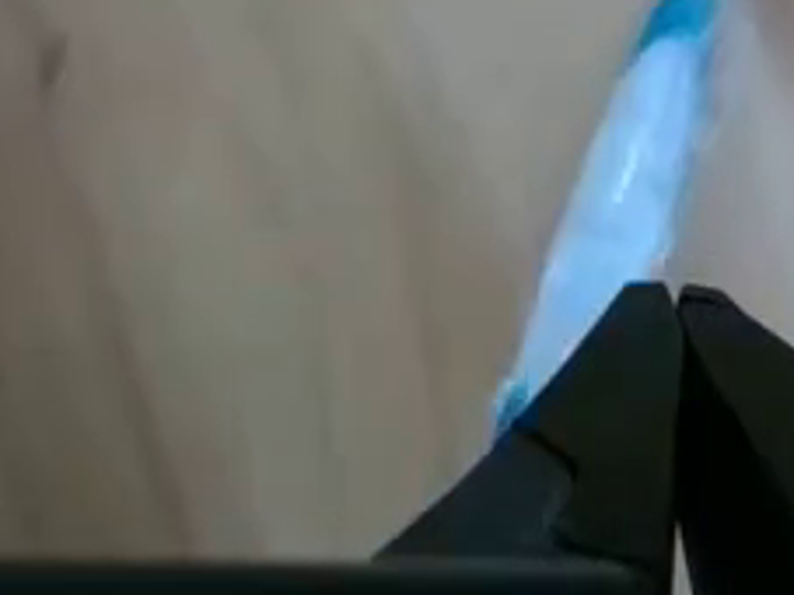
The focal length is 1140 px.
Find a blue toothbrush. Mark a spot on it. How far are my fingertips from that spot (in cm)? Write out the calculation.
Where the fingertips would meet: pixel (678, 330), depth ≈ 10.9 cm
Blue toothbrush: pixel (631, 187), depth ≈ 15.4 cm
Forward = object depth − fingertip depth = 15.4 − 10.9 = 4.5 cm
Right of the fingertips ≈ -0.2 cm
Down from the fingertips ≈ -1.2 cm
Total distance = √(forward² + right² + down²) = √(4.5² + (-0.2)² + (-1.2)²) = 4.7 cm
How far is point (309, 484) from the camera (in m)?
0.154
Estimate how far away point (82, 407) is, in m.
0.158
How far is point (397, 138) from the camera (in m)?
0.159
